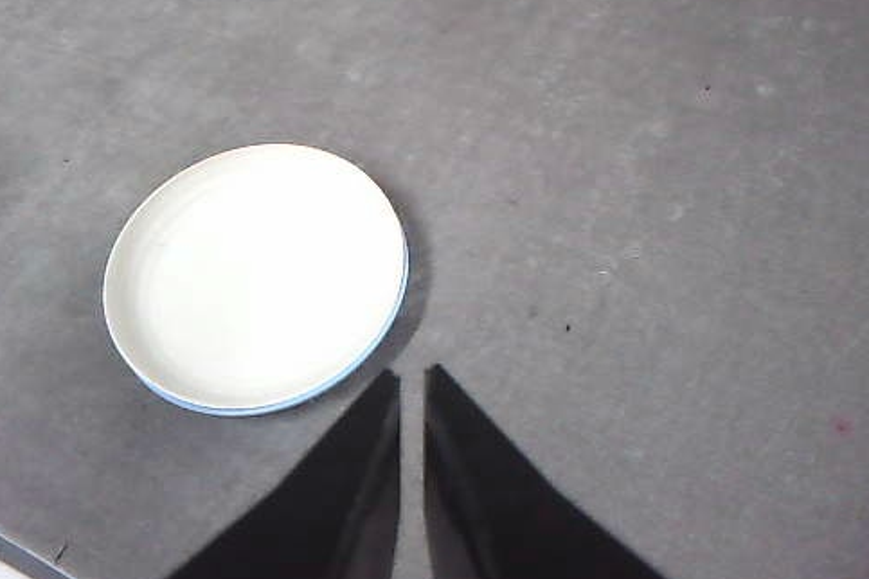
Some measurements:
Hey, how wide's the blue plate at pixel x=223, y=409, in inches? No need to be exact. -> Approx. 8 inches.
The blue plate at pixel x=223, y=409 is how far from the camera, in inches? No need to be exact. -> Approx. 19 inches.
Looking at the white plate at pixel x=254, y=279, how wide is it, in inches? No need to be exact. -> Approx. 8 inches.
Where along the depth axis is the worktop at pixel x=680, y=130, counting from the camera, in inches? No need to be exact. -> Approx. 23 inches.
